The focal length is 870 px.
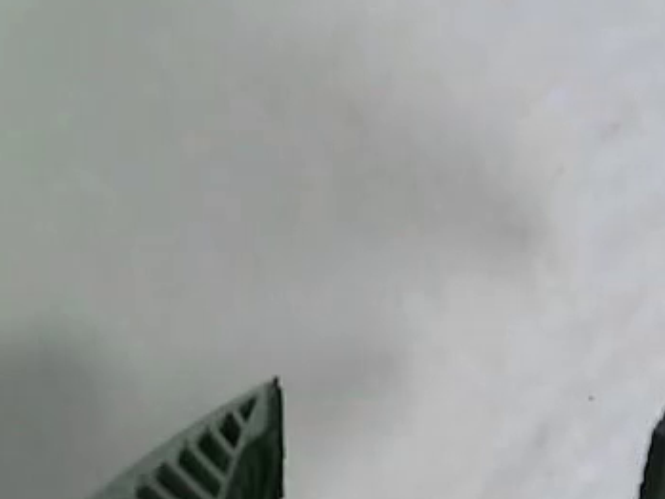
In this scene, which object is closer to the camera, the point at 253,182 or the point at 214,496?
the point at 214,496

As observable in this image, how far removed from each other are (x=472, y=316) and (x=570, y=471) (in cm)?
3.2

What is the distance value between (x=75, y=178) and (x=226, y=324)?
3.6 centimetres

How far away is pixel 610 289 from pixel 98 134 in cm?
9.3

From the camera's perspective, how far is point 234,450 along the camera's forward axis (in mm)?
109

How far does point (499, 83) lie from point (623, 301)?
44 mm

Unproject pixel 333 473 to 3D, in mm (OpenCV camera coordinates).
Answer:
(0, 39, 153)

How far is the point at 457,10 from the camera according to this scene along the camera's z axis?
0.15 metres

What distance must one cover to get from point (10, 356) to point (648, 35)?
123 mm

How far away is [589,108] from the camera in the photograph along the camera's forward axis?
150 millimetres

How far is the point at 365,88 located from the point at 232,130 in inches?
0.96

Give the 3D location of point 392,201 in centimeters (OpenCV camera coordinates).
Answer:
(1.0, -0.8, 15.0)

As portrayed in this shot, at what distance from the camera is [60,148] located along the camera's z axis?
0.15m

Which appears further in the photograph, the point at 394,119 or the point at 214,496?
the point at 394,119

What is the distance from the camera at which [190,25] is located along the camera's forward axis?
14.8 cm

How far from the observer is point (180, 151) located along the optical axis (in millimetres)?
149

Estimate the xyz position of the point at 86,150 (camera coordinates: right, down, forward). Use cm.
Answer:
(-4.3, -1.7, 14.9)

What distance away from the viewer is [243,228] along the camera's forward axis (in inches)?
5.92

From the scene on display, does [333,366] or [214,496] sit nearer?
[214,496]

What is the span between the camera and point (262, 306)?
151 millimetres

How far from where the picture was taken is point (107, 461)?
0.497ft
